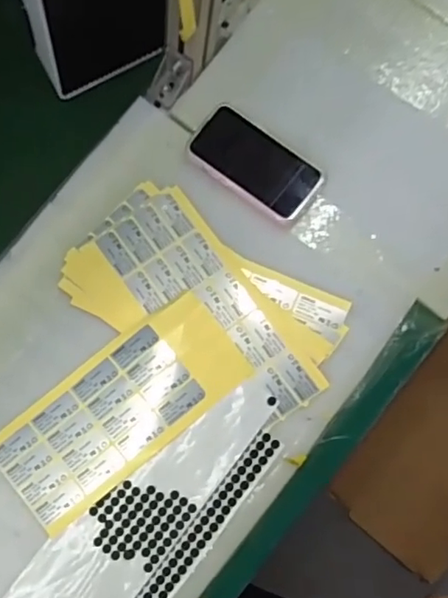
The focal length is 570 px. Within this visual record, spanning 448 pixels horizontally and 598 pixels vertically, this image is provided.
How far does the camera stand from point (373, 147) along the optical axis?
729 millimetres

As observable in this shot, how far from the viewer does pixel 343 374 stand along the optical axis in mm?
634

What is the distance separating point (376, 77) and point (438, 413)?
0.844m

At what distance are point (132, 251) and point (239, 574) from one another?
1.208ft

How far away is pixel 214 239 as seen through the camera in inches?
26.46

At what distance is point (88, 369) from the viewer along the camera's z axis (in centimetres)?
59.7

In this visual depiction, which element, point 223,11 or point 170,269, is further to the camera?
point 223,11

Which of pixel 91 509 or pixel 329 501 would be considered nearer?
pixel 91 509

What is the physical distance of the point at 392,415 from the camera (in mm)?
1359

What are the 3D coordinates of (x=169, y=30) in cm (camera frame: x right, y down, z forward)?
(-6.7, -28.5, 69.8)

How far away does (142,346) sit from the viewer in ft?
1.993

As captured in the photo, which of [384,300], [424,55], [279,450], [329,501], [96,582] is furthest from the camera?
[329,501]

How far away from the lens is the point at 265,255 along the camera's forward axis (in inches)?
26.79

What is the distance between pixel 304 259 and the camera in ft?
2.243

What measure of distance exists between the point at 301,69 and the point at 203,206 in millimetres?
191

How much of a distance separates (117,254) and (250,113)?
0.220 m

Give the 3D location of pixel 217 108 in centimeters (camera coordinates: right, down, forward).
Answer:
(-1.5, -20.7, 71.1)

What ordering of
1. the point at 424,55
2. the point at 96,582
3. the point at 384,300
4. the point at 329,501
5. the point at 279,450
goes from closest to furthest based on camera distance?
1. the point at 96,582
2. the point at 279,450
3. the point at 384,300
4. the point at 424,55
5. the point at 329,501

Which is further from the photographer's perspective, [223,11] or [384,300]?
[223,11]

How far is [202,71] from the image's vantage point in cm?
73.0

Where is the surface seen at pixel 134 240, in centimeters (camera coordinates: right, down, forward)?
(-10.3, -6.2, 65.2)

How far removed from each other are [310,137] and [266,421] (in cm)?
32.7

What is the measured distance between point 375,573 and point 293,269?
0.906m
